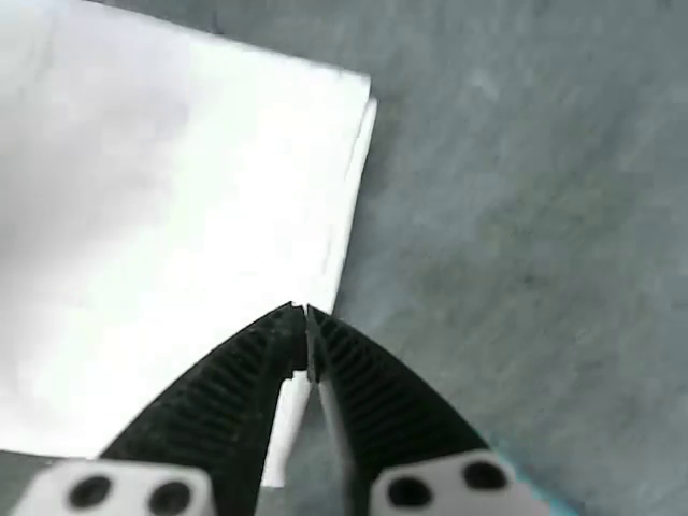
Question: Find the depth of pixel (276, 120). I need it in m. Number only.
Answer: 0.187

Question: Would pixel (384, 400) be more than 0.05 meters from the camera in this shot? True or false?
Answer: True.

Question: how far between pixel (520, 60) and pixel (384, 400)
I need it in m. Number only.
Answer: 0.165

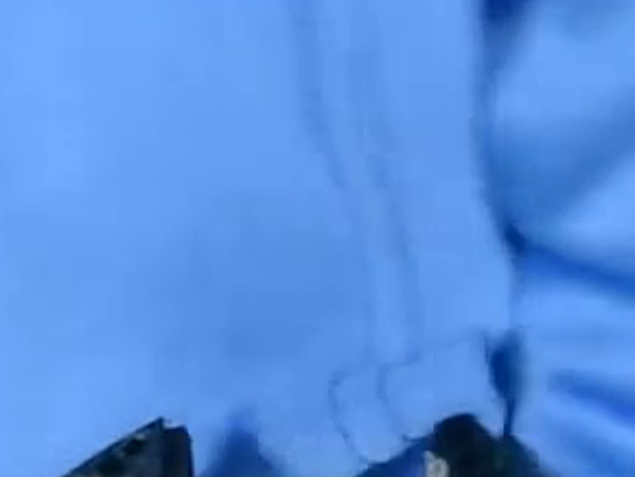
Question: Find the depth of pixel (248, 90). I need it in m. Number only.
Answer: 0.114

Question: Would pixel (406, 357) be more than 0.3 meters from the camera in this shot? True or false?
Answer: False.

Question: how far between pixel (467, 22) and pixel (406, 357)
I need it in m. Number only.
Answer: 0.041

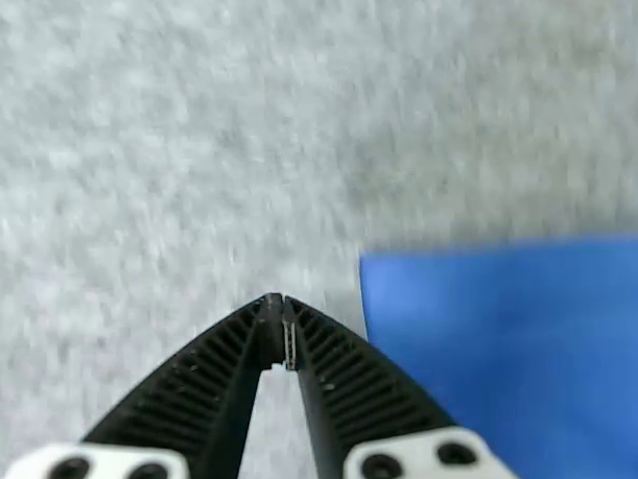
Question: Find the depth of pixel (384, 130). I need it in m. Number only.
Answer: 0.150

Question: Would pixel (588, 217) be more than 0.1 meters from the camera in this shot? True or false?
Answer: True.

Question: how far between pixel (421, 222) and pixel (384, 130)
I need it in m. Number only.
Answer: 0.033

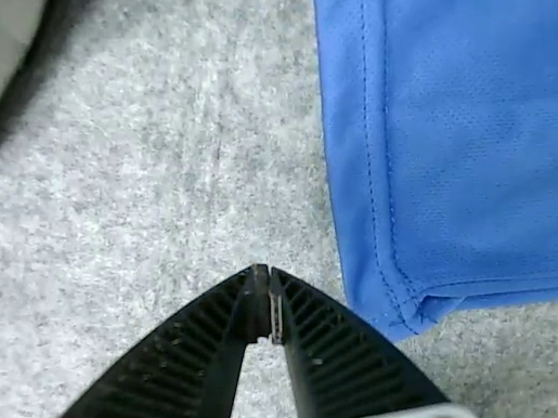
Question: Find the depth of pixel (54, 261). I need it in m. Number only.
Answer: 0.170

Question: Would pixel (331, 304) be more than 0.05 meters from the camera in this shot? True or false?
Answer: True.

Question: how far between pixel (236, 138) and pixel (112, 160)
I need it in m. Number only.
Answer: 0.041

